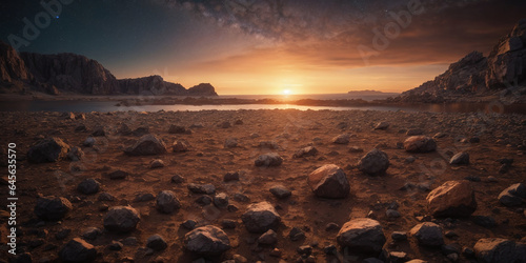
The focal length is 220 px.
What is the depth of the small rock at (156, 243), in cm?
286.1
